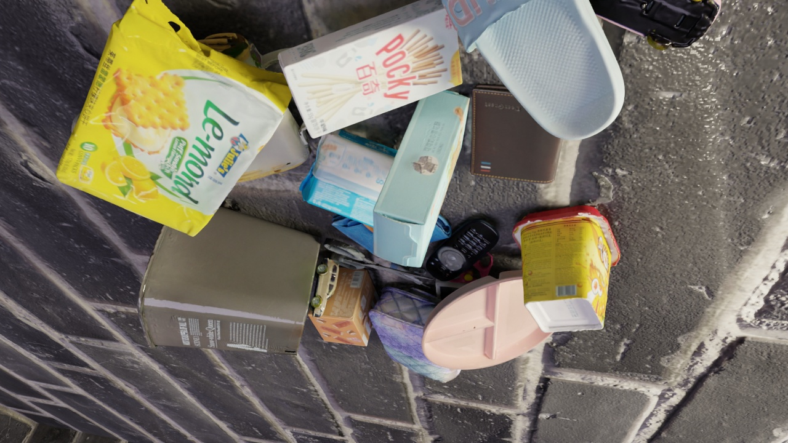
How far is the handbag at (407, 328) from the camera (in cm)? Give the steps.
Edges: (395, 287), (426, 377)
Real span across the line of sight ≈ 15.8 cm
Apparent span = √((426 − 395)² + (377 − 287)²) = 95 px
Focal length ≈ 560 px
Distance from the camera = focal length × real span / apparent span = 560 × 15.8 / 95 = 93.1 cm
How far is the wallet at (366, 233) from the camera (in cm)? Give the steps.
Edges: (334, 227), (451, 228)
Real span across the line of sight ≈ 15.9 cm
Apparent span = √((451 − 334)² + (228 − 227)²) = 117 px
Distance from the camera = focal length × real span / apparent span = 560 × 15.9 / 117 = 76.1 cm
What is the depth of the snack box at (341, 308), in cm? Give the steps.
Edges: (331, 260), (332, 342)
Real span across the line of sight ≈ 13.5 cm
Apparent span = √((332 − 331)² + (342 − 260)²) = 82 px
Distance from the camera = focal length × real span / apparent span = 560 × 13.5 / 82 = 92.2 cm
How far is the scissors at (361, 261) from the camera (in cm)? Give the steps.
Edges: (323, 245), (429, 287)
Real span across the line of sight ≈ 17.0 cm
Apparent span = √((429 − 323)² + (287 − 245)²) = 114 px
Distance from the camera = focal length × real span / apparent span = 560 × 17.0 / 114 = 83.5 cm
